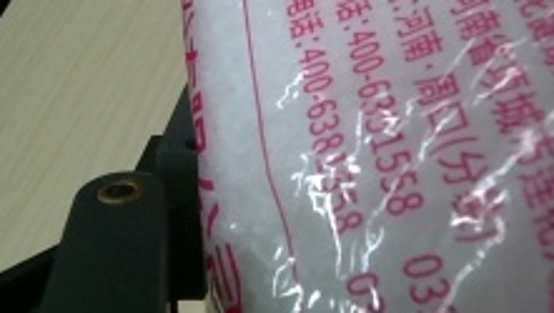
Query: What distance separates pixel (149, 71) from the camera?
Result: 12.1 inches
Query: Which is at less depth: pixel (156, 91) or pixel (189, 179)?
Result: Pixel (189, 179)
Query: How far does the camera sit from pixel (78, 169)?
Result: 12.7 inches
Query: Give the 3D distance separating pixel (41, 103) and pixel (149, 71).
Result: 4.3 inches
